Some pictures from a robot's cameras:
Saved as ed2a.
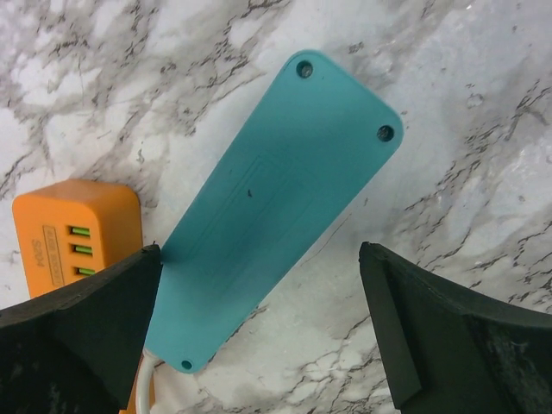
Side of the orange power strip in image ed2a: left.
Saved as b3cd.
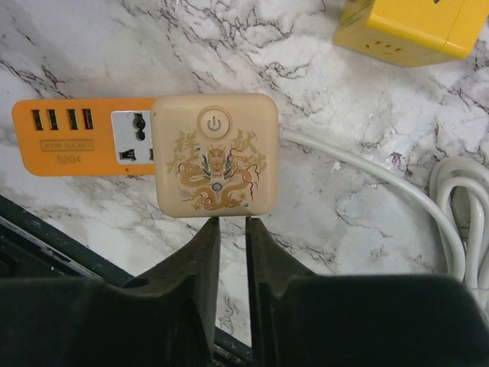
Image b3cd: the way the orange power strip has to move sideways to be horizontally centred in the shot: right.
